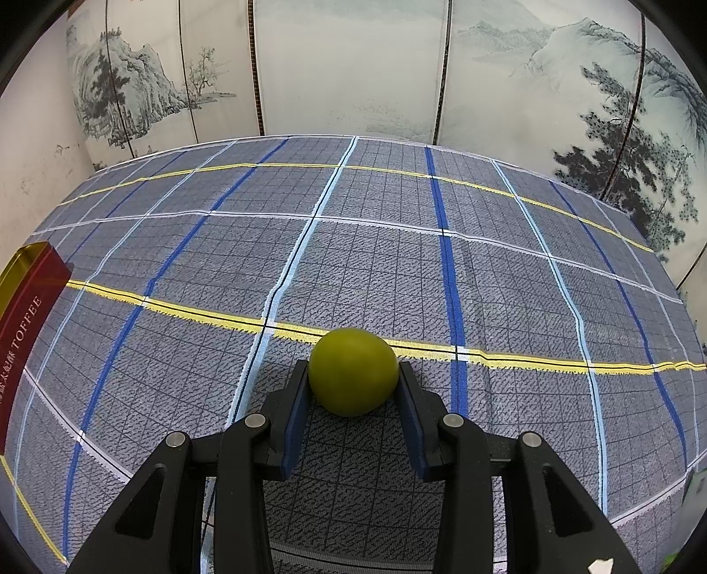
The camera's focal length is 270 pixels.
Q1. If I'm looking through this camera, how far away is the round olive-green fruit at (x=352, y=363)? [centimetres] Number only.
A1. 9.7

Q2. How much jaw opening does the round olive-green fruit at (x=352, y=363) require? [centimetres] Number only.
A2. 3.5

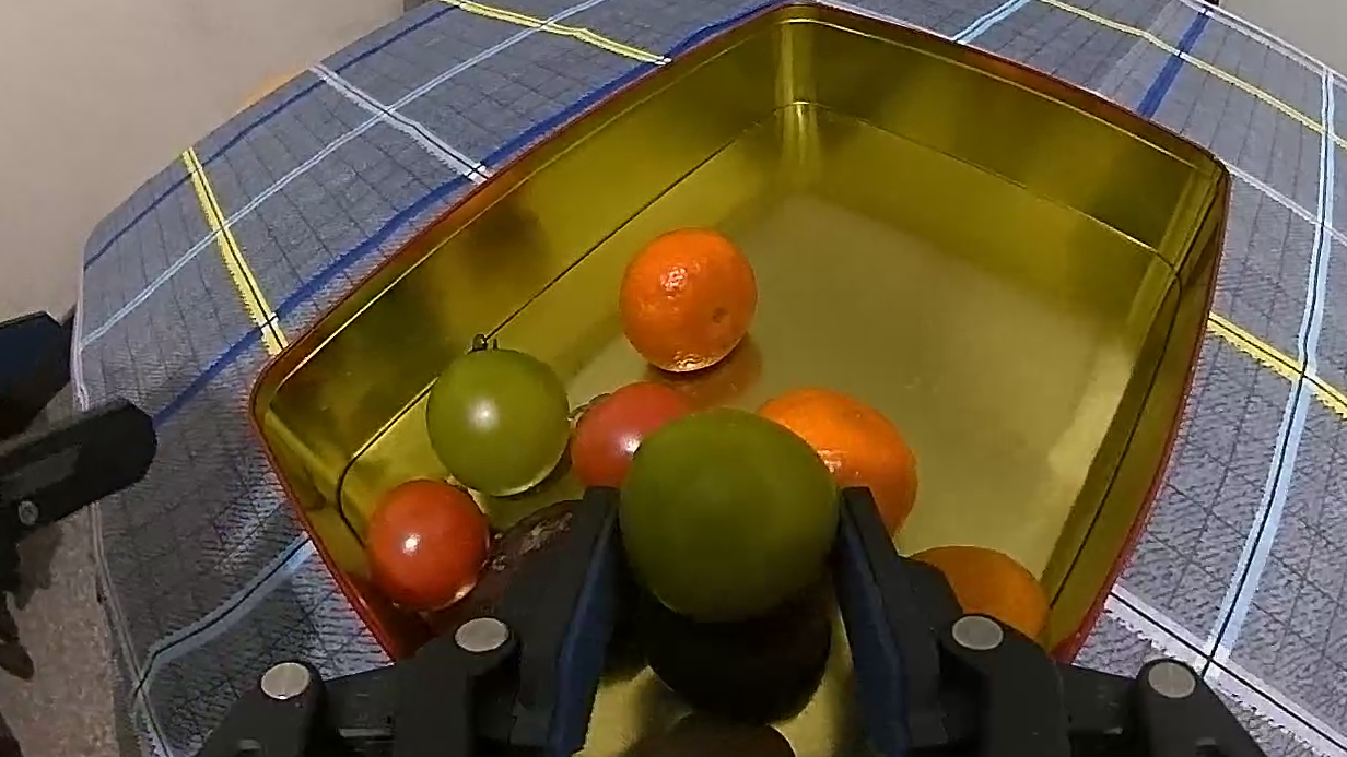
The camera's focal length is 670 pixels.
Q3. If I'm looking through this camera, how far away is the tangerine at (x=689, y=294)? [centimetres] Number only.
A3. 16.7

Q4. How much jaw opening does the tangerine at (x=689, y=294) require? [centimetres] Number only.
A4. 3.7

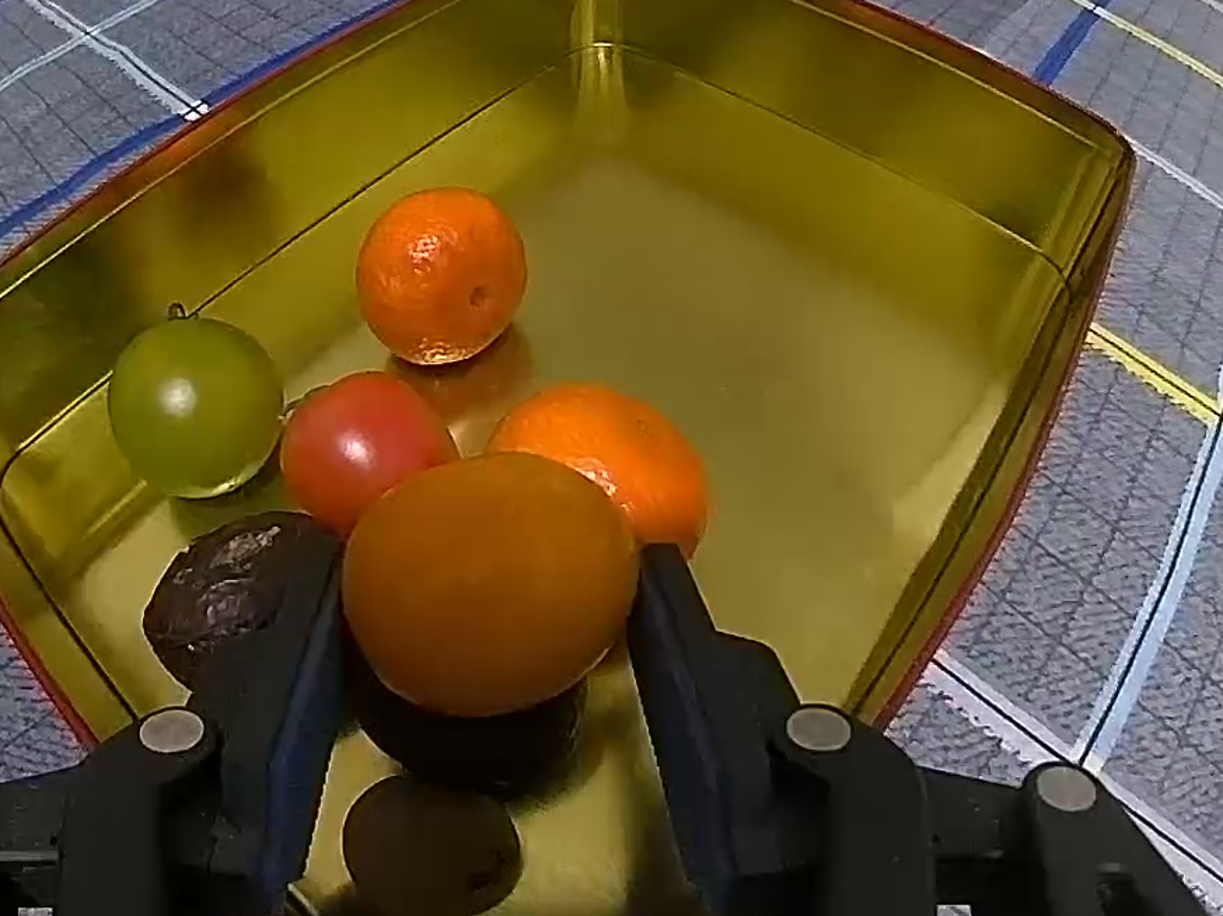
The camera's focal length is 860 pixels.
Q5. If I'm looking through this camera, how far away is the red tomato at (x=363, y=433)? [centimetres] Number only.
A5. 15.3

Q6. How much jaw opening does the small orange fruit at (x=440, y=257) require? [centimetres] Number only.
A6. 3.5

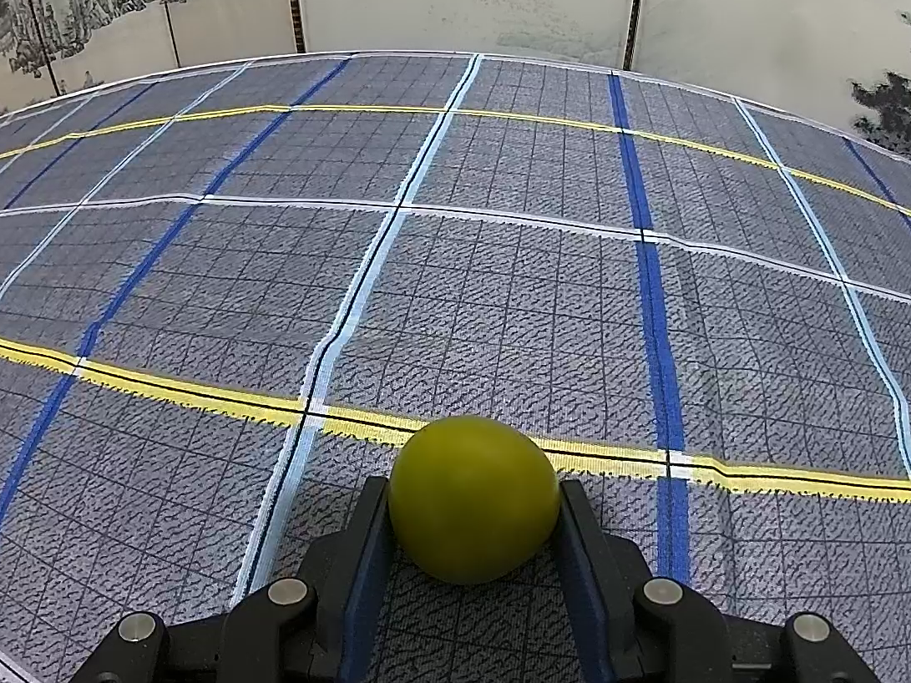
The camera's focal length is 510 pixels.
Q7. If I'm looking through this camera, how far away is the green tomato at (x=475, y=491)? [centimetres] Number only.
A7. 9.7

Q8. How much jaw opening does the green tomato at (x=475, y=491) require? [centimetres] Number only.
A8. 3.5

